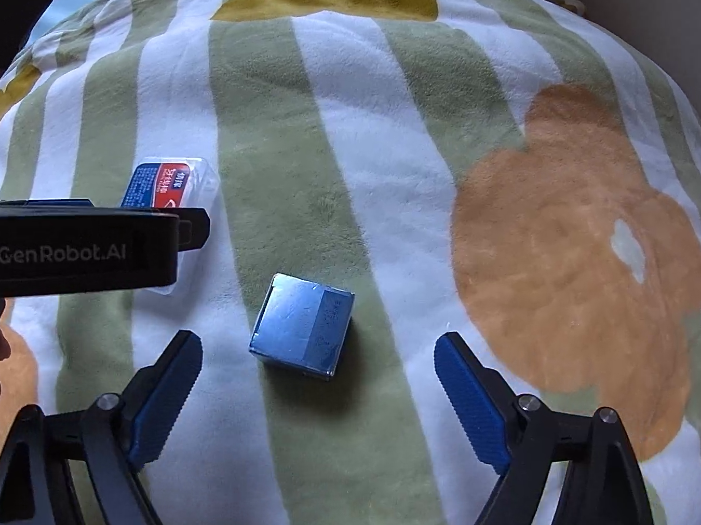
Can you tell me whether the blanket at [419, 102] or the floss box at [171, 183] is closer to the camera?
The floss box

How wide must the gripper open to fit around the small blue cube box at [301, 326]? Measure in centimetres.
Roughly 3.8 cm

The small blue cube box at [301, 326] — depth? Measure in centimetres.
Roughly 13.0 cm

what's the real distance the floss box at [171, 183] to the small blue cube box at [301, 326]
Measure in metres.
Roughly 0.107 m

